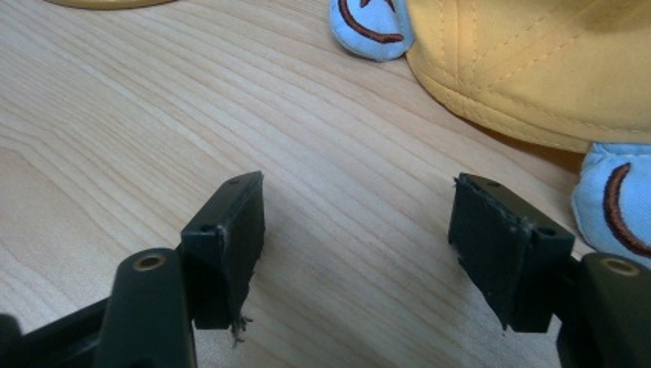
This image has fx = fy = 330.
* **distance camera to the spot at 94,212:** 11.3 cm
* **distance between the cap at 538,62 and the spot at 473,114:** 2.5 cm
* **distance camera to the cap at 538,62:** 10.8 cm
